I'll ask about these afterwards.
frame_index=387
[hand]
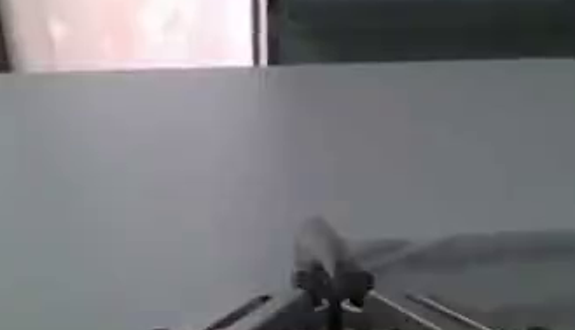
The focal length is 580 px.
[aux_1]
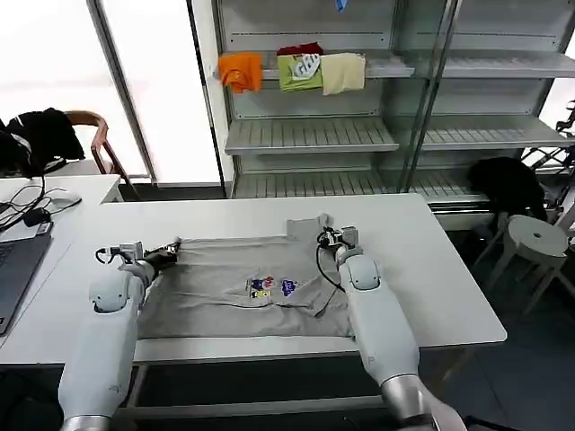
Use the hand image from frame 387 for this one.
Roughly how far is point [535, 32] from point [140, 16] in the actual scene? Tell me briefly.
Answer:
The distance of point [535, 32] from point [140, 16] is about 99.0 cm.
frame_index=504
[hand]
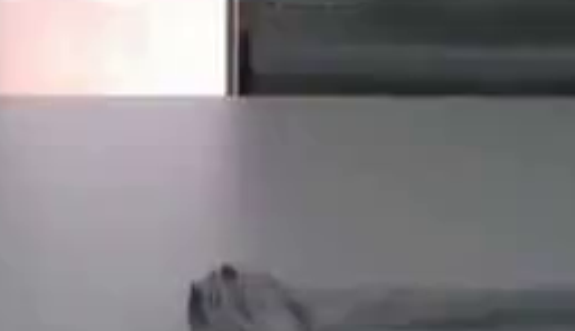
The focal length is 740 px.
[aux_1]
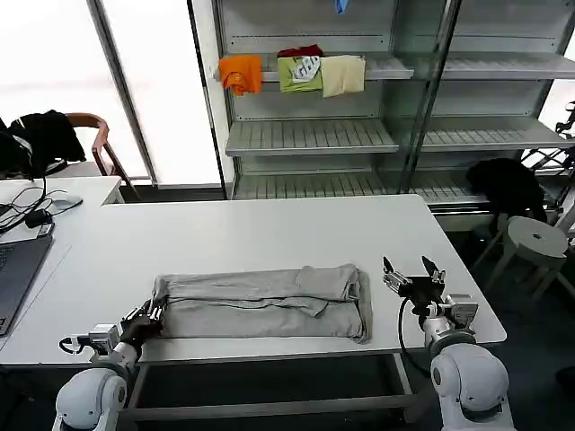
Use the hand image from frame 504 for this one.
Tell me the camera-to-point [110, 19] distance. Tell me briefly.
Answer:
Looking through the camera, point [110, 19] is about 167.8 cm away.
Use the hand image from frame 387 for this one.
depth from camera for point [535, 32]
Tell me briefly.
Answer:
The distance between the lens and point [535, 32] is 134.3 cm.
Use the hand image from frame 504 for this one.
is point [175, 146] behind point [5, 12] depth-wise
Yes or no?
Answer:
No
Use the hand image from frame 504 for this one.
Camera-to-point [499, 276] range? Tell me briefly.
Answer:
The camera sees point [499, 276] at a depth of 33.0 cm.
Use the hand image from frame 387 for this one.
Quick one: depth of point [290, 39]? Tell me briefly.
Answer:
Seen from the camera, point [290, 39] lies at a depth of 131.4 cm.
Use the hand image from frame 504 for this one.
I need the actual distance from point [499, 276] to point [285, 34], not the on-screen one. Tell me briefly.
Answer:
Going straight from point [499, 276] to point [285, 34] covers 98.6 cm.
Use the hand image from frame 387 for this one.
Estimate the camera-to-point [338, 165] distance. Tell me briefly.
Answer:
The camera is separated from point [338, 165] by 30.6 cm.
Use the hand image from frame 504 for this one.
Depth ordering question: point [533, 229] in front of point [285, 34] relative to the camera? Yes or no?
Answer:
Yes
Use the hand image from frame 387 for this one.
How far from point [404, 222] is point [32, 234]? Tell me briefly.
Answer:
In the real scene, point [32, 234] and point [404, 222] are separated by 16.6 cm, point to point.
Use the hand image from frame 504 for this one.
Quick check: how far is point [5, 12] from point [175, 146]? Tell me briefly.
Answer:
Measured in 3D, the distance from point [5, 12] to point [175, 146] is 136.3 cm.
